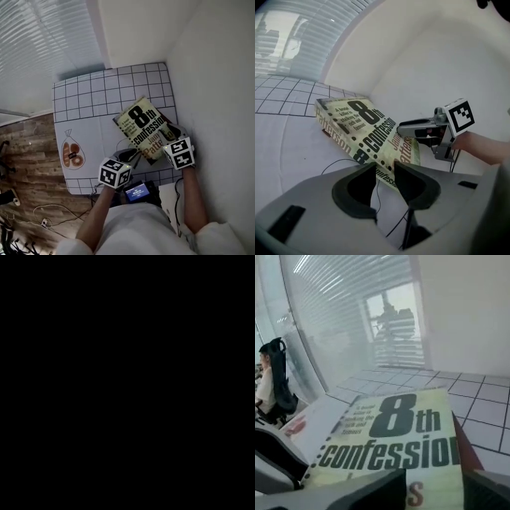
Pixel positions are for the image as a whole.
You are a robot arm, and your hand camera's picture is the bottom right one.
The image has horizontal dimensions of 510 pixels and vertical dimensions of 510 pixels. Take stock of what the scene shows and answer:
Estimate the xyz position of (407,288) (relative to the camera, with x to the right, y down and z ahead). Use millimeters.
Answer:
(54, -268, 369)

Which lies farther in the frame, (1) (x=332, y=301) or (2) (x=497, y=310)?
(1) (x=332, y=301)

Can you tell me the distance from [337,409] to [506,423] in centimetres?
40.2

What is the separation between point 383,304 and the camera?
1.489ft

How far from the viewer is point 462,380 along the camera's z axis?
0.312m

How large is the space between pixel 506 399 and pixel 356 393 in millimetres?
400

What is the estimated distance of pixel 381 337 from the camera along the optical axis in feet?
1.737

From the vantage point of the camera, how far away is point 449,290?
11.02 inches

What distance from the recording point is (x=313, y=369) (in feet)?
4.058

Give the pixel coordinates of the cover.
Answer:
[396, 436]

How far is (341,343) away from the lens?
0.749m

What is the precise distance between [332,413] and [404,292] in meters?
0.390

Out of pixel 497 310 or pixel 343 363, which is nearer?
pixel 497 310

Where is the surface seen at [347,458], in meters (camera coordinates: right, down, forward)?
(-0.038, 0.073, 0.134)

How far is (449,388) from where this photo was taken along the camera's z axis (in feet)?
0.999

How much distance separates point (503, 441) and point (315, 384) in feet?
5.094

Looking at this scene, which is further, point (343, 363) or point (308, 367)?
point (308, 367)

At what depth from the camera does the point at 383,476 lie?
82 mm
